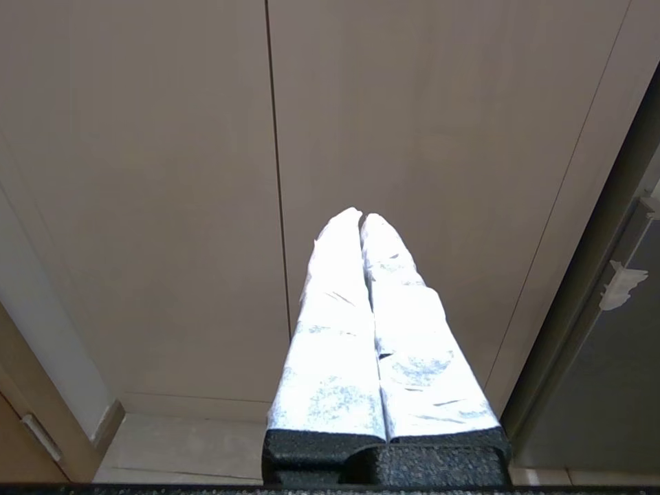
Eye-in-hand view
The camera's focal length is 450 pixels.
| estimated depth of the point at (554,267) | 0.82 m |
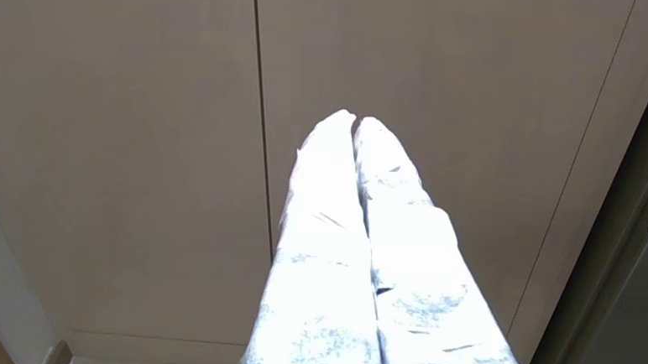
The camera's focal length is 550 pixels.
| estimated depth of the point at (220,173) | 0.88 m |
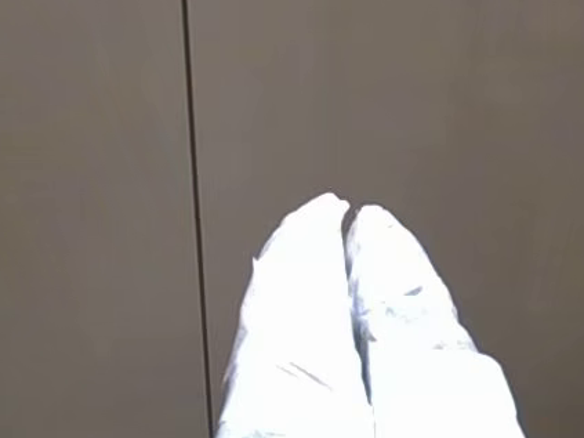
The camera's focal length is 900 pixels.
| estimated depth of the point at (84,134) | 0.76 m |
